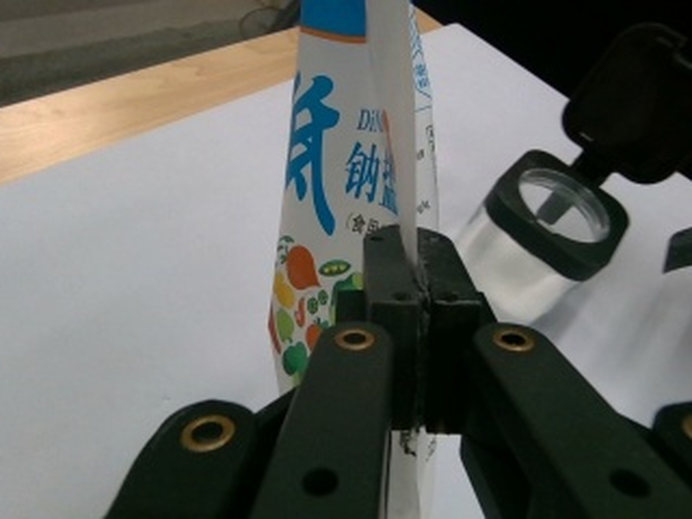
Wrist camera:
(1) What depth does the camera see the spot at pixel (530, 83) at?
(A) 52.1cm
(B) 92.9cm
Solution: A
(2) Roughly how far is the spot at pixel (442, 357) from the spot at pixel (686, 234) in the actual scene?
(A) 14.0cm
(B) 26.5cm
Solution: B
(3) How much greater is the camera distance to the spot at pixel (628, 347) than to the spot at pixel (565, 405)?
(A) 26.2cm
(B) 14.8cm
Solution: A
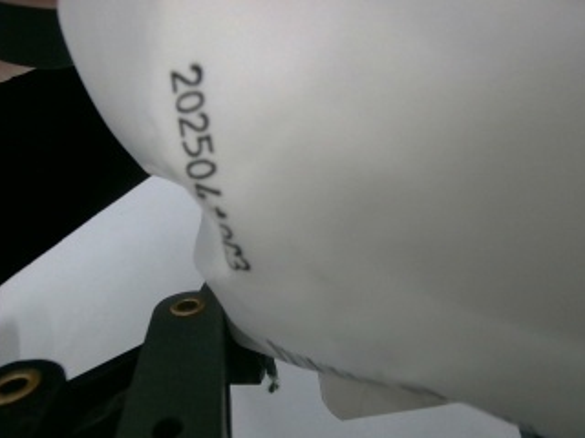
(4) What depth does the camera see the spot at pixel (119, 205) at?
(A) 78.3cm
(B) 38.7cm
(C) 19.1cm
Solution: B
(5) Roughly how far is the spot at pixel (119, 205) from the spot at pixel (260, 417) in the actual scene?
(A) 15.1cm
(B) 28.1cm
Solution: B
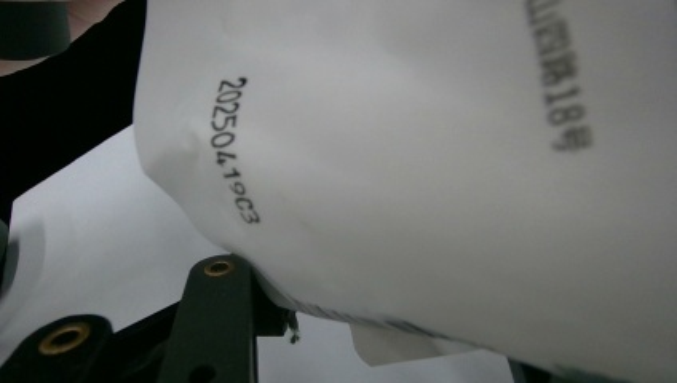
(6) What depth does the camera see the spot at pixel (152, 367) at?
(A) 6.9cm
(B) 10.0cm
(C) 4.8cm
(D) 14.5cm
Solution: A
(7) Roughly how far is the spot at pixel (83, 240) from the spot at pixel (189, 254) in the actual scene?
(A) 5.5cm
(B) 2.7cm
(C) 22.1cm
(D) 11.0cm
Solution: D
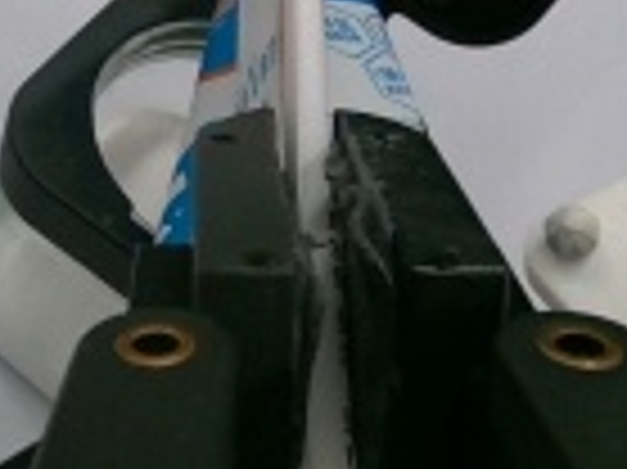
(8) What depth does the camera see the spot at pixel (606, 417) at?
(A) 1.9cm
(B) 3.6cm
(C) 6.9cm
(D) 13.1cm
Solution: C
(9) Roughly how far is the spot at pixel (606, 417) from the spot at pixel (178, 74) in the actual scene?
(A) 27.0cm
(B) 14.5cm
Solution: B
